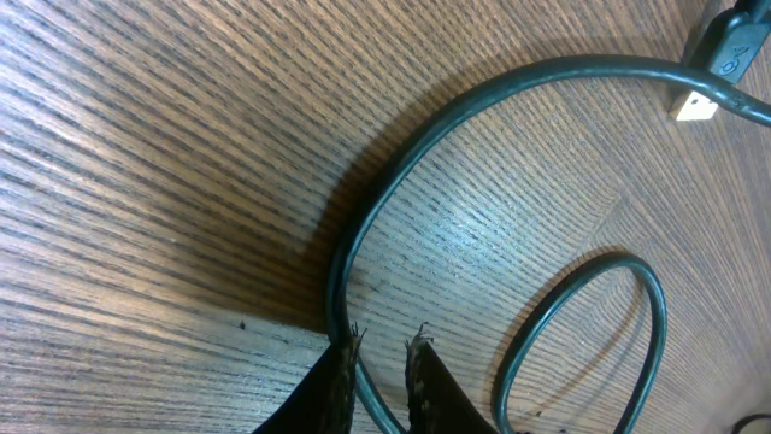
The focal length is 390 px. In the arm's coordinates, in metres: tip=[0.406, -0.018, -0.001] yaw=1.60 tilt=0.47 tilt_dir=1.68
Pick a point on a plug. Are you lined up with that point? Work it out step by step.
Plug: pixel (729, 46)
Where the gripper would land: (361, 325)
Gap right in the image ≈ 0.116 m
Gap up in the image ≈ 0.071 m
Image right, in the arm's axes = (cos(yaw), sin(yaw)) = (cos(1.60), sin(1.60)) = (-0.029, 1.000)
Image up, in the arm's axes = (-sin(yaw), cos(yaw)) = (-1.000, -0.029)
Move = gap right × image right + gap up × image up = 0.116 × (-0.029, 1.000) + 0.071 × (-1.000, -0.029) = (-0.074, 0.114) m
Target = tip + move = (0.406, -0.018) + (-0.074, 0.114) = (0.332, 0.096) m
Length of the move = √((-0.074)² + 0.114²) = 0.136 m
Lined up (within 0.02 m)? 0.136 ≥ 0.02, so no
